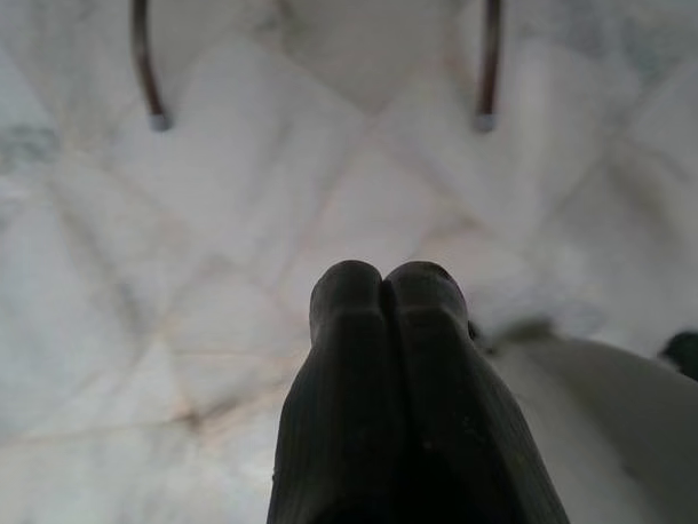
Input: What distance is the pale tiled floor at (209, 276) from the camera at? No need to be exact. Spell it out.
Output: Six hundred fifty-two millimetres
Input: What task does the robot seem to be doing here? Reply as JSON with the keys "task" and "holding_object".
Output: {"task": "unclear, the gripper is pointing at the floor", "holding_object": false}
Input: How far apart, point to point, are the spot at (238, 357) and the pale tiled floor at (209, 276)? No need to be exact. Spell it out.
Output: One hundred twenty millimetres
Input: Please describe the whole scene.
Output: Dark gripper fingers, pressed together, reach into view over a pale stone-patterned floor. Two thin, dark rods with lighter tips come in from the top edge. A smooth grey shape fills the lower right, and a small dark thing sits at the right edge.
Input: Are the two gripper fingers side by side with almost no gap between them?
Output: Yes, the two fingers are together.
Input: What's the distance from my viewpoint to the spot at (238, 357)? No need to be exact. Spell it out.
Output: Six hundred forty-six millimetres
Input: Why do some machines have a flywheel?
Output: A flywheel stores spinning energy, which helps keep the machine's speed steady.
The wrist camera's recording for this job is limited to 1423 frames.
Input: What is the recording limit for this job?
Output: 1423 frames
